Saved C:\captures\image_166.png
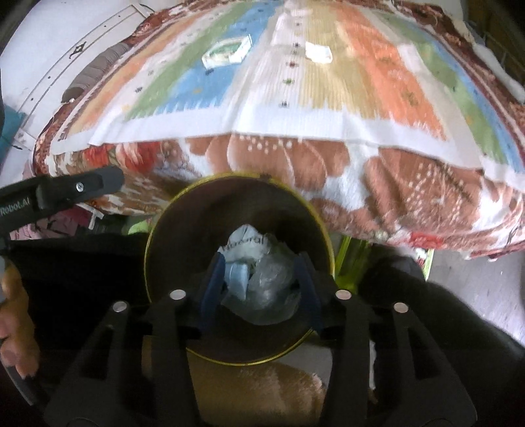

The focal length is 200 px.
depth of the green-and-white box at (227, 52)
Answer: ~0.28 m.
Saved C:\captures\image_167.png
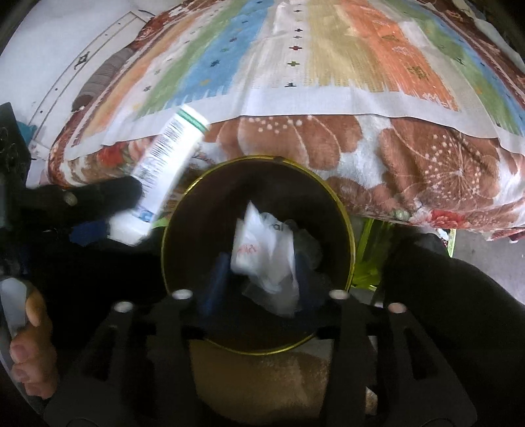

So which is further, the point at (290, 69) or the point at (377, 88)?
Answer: The point at (290, 69).
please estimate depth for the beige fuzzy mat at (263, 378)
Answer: ~0.19 m.
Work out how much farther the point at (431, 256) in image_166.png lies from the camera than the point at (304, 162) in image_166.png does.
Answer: ~0.17 m.
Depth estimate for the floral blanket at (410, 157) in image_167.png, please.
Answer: ~0.18 m.
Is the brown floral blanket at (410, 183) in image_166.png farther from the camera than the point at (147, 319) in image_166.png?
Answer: Yes.
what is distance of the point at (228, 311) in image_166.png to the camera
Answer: ~0.37 m.
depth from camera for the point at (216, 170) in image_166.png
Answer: ~0.26 m.
